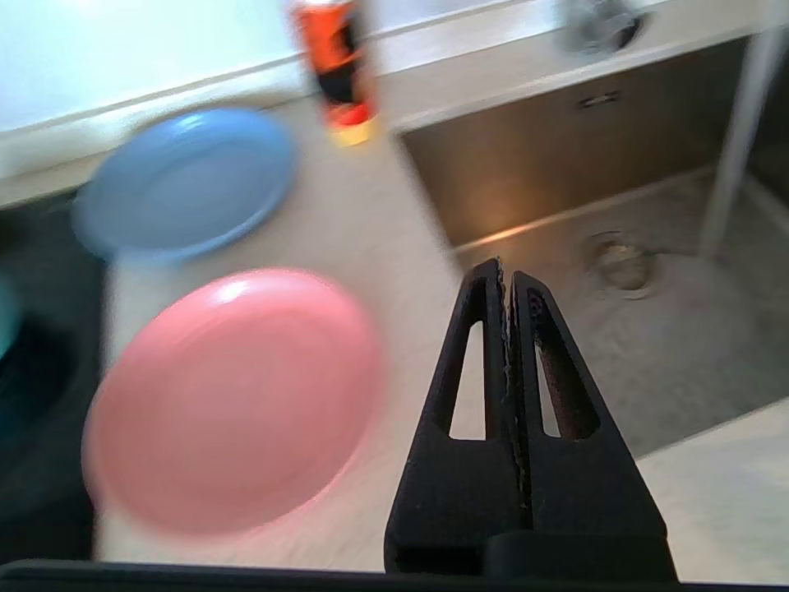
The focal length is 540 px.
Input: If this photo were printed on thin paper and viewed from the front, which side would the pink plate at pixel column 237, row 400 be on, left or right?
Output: left
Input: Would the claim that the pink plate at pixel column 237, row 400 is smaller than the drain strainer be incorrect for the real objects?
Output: yes
